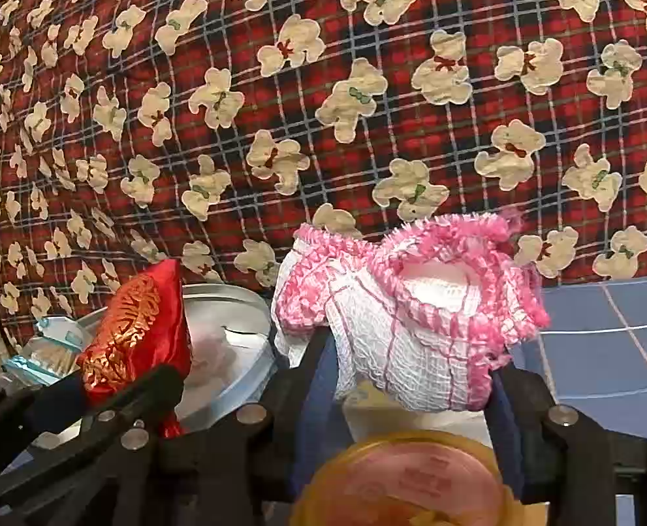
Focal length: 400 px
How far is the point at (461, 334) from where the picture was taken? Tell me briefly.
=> Close to 9.3 cm.
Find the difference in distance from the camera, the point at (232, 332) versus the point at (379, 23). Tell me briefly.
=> 9.2 cm more distance.
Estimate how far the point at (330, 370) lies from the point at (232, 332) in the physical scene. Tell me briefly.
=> Straight line: 33.8 cm.
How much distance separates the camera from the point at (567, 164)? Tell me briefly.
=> It's about 34.8 cm away.
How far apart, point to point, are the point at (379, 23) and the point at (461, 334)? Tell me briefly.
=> That's roughly 34.8 cm.
